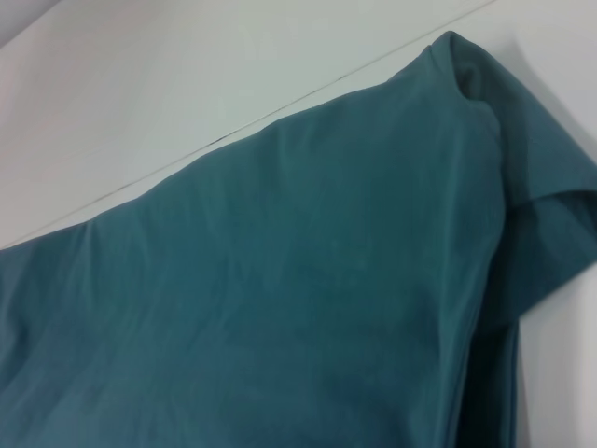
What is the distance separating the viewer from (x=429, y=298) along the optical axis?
0.822ft

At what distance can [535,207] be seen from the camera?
24.6 cm

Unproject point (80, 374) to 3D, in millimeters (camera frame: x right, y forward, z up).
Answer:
(-147, 376, -98)

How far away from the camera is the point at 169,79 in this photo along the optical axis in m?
0.568

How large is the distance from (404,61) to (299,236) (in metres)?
0.142

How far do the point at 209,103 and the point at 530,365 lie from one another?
1.167 ft

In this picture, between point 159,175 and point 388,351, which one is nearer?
point 388,351

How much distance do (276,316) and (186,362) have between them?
0.066 metres

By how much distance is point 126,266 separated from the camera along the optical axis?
1.340 feet

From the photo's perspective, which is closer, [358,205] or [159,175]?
[358,205]

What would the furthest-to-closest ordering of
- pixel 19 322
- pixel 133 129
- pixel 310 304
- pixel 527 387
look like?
pixel 133 129 > pixel 19 322 > pixel 310 304 > pixel 527 387

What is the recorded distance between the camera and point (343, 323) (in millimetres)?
272

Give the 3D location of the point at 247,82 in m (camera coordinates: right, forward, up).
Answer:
(-0.047, 0.472, 0.120)

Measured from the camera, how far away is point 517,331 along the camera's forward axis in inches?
9.19

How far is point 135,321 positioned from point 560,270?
26.0 cm

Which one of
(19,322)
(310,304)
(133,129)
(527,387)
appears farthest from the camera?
(133,129)

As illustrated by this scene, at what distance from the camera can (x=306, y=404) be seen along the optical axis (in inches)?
10.30

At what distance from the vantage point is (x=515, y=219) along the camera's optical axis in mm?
249

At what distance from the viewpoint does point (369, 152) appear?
30.8 centimetres

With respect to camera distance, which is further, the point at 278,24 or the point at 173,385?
the point at 278,24

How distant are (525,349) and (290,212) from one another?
0.484 feet

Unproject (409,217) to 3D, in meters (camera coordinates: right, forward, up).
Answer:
(0.051, 0.276, 0.005)

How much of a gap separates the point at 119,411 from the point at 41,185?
1.190 feet
